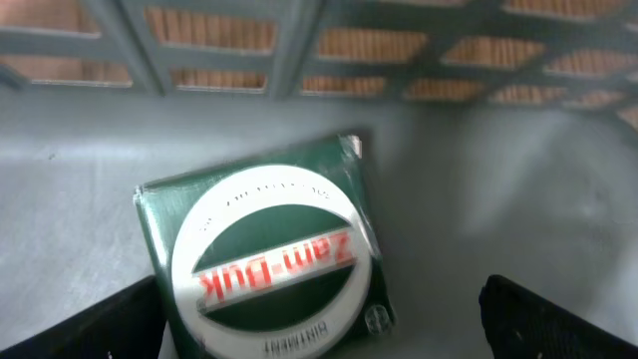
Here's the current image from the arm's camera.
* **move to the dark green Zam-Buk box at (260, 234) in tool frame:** left by 16 millimetres, up by 19 millimetres, forward by 3 millimetres
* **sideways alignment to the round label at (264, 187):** left by 15 millimetres
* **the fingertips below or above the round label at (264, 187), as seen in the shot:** below
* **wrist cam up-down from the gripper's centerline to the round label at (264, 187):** up by 30 millimetres
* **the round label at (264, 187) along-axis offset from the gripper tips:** 11 millimetres
